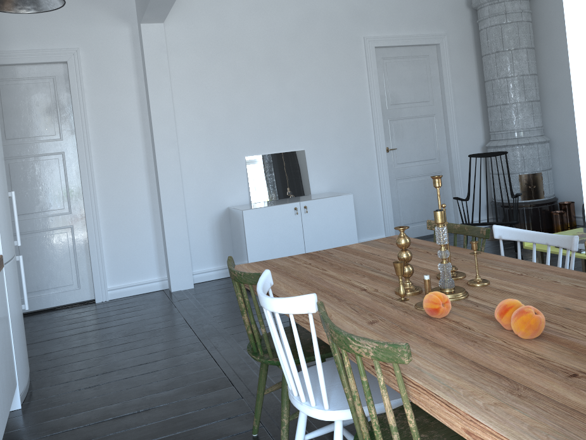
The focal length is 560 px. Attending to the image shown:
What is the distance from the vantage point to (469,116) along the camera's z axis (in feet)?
22.9

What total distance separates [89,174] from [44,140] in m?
0.53

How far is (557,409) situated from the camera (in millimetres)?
1184

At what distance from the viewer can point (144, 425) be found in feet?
9.57

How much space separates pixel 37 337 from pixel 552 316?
4.09 m

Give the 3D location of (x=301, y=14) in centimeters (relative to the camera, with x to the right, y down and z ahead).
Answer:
(10, -229, 605)

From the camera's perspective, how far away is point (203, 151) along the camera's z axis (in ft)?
19.0

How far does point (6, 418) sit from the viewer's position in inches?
110

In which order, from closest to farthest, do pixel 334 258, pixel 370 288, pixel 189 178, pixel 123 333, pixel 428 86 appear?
pixel 370 288
pixel 334 258
pixel 123 333
pixel 189 178
pixel 428 86

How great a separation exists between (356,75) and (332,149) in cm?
93

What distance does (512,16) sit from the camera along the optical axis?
6.36 meters

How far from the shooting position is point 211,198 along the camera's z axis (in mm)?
5859

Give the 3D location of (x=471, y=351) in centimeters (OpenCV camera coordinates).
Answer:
(47, 34, 152)

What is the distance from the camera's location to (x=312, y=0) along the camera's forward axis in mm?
6081

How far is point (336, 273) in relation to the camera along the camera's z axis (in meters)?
2.55

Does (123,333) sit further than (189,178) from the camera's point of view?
No

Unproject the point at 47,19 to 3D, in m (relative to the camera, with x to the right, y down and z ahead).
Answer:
(-2.35, -1.90, 5.12)

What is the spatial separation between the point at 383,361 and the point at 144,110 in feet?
15.5

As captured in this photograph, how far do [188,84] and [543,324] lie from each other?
15.7ft

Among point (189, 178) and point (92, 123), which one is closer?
point (92, 123)

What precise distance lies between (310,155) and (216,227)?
1.31 meters

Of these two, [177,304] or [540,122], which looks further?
[540,122]

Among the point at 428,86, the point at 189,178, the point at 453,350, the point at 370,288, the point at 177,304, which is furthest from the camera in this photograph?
the point at 428,86
